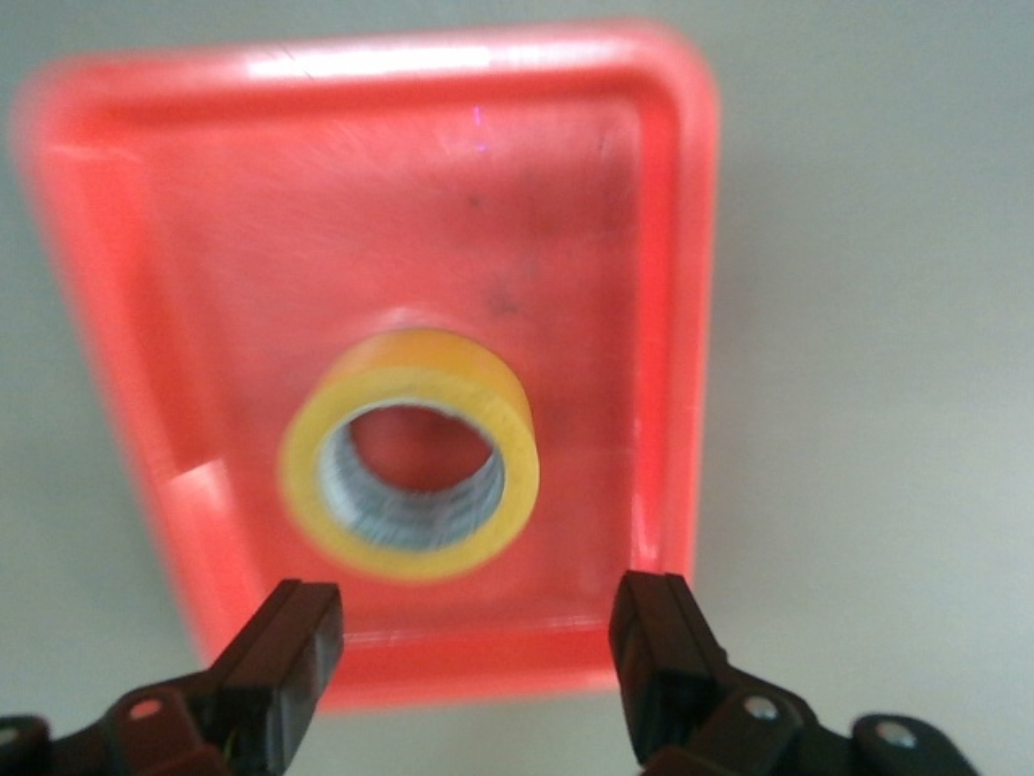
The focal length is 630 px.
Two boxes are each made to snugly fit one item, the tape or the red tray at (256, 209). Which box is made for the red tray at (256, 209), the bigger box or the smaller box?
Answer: the bigger box
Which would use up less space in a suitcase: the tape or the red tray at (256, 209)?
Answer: the tape
